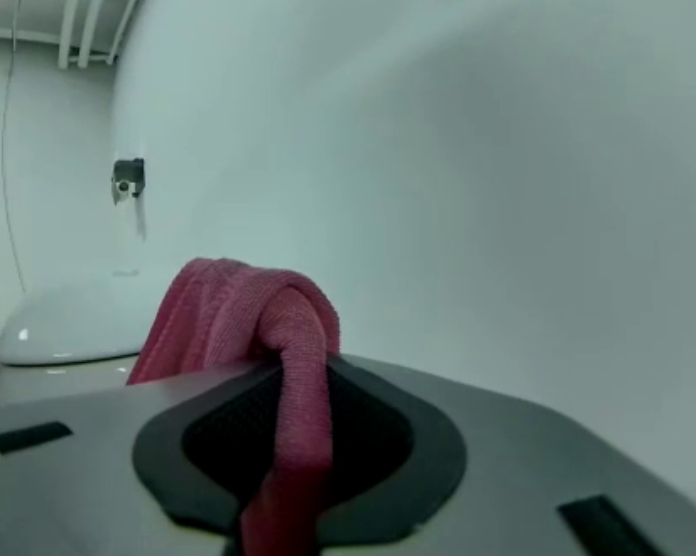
The point at <230, 193> — depth? No need to be exact. Don't use digits.
thirty-nine centimetres

Do you think the point at <350, 92> or the point at <239, 306> is closer to the camera?
the point at <239, 306>

From the camera, how far is the point at <309, 146>? No need to be exact. Don't use digits.
twenty-eight centimetres

From where this photo was taken, how far away is the point at <411, 306>? No need to be exact. Don't use digits.
twenty-five centimetres

Work out how far the point at <218, 305> is from the camera's viewpoint. No need to be exact. Don't use digits.
ten centimetres

